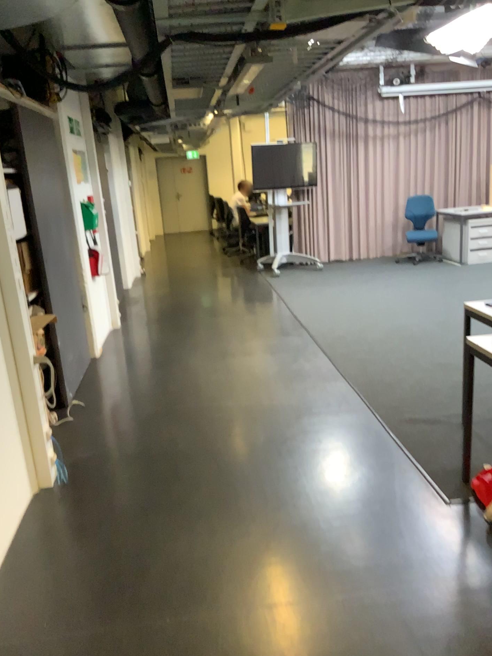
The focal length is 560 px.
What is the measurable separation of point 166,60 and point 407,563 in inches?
101

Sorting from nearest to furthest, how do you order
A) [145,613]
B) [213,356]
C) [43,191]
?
[145,613] < [43,191] < [213,356]

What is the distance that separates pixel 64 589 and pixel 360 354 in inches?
124

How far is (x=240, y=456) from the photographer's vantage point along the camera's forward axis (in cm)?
321

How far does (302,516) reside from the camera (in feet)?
8.58

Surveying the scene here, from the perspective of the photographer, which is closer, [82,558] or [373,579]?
[373,579]

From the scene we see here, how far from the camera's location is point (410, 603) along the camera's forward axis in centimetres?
206

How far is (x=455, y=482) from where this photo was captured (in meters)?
2.80

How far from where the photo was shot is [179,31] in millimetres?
2273

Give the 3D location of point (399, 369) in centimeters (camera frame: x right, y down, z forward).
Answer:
(118, 32, 433)

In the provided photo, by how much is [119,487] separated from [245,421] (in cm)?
98

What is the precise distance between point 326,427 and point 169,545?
136cm

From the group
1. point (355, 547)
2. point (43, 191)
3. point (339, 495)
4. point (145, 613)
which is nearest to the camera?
point (145, 613)

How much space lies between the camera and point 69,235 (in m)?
4.34

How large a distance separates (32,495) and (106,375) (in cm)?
186

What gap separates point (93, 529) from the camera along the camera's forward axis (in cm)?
262

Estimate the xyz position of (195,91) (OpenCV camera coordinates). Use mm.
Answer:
(-345, -1614, 3824)

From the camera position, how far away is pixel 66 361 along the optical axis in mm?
3996

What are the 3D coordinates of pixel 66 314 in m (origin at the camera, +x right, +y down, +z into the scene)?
(-1.30, -0.10, 4.09)

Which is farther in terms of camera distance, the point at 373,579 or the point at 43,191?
the point at 43,191

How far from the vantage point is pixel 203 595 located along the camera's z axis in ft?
7.11

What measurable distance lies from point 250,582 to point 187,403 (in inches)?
74.4
